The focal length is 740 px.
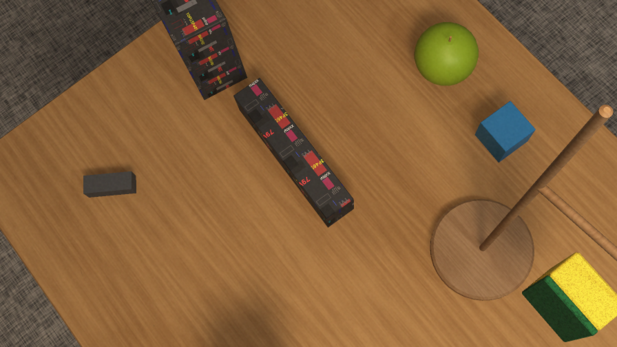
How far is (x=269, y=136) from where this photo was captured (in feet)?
2.826

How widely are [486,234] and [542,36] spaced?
3.742 feet

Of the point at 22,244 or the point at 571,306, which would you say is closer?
the point at 571,306

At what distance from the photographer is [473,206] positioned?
33.84 inches

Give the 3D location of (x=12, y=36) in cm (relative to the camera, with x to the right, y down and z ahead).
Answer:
(-78.1, -36.2, 193.9)

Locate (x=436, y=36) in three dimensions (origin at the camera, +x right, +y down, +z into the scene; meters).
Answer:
(0.151, -0.160, 0.863)

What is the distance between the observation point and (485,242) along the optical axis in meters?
0.808

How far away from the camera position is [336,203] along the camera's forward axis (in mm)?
834

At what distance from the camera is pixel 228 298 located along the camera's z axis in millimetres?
862

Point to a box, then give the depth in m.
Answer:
[294,153], 0.854 m

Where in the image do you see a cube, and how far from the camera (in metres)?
(504,131), 0.850 metres

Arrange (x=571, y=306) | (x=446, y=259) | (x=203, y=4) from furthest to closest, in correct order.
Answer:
(x=446, y=259)
(x=203, y=4)
(x=571, y=306)

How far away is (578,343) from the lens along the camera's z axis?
823 mm

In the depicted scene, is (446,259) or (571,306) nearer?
(571,306)

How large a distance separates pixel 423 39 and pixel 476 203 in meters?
0.204

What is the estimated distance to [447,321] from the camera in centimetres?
83.8

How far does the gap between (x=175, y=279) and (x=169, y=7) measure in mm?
315

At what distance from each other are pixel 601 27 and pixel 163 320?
143.6 cm

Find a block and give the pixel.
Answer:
(109, 184)

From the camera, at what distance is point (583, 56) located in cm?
182.1
